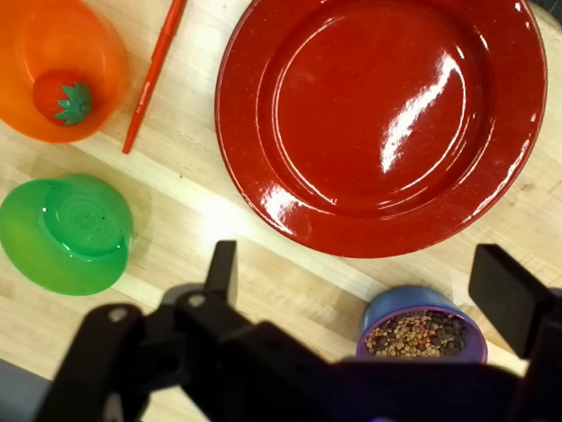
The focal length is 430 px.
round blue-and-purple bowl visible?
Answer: yes
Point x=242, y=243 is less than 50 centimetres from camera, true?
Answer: yes
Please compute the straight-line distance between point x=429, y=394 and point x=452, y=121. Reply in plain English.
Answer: Just about 32.3 centimetres.
